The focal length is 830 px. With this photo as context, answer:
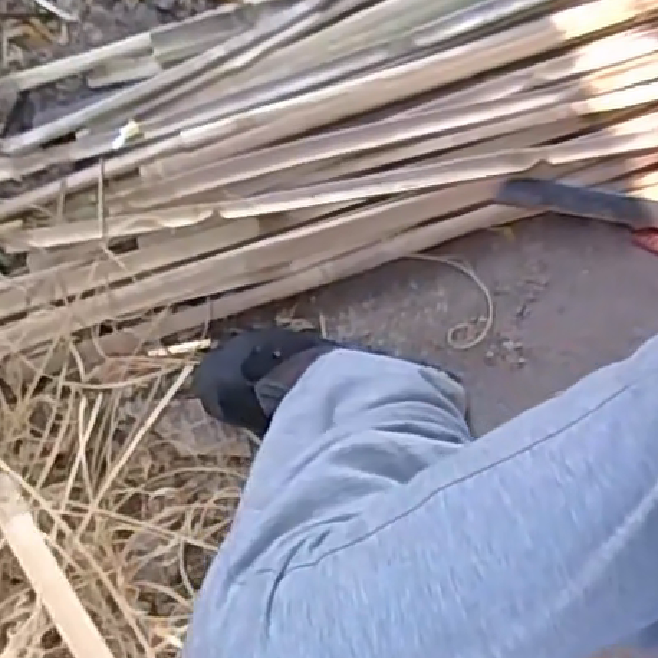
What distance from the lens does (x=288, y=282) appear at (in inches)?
34.28

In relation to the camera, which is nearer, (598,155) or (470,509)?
(470,509)

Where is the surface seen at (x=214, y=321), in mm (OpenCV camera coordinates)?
(-113, -5, 872)

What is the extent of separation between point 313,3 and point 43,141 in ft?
1.03

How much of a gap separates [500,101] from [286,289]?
29.6cm

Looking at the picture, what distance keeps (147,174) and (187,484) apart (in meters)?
0.32

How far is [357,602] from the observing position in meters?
0.36

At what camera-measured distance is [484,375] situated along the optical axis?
82.9 cm

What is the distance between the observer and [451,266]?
2.859ft

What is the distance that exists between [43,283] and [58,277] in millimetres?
15

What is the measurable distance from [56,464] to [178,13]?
0.50m

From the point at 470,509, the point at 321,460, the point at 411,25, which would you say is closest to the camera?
the point at 470,509

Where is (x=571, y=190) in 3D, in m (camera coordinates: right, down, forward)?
(0.249, -0.142, 0.846)

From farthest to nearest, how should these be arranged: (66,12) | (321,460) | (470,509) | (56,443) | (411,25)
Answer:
(66,12) > (411,25) > (56,443) > (321,460) > (470,509)

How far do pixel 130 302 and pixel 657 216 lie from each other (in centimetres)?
54.0

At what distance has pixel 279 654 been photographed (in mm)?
358

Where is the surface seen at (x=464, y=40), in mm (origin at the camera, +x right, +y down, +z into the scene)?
(146, -302, 905)

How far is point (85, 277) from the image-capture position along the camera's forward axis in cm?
88.1

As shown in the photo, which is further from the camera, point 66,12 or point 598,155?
point 66,12

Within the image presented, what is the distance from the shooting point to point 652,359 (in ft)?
1.46

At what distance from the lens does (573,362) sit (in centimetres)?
82.5

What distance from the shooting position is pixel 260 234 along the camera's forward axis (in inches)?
34.28

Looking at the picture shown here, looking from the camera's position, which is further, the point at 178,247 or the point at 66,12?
the point at 66,12
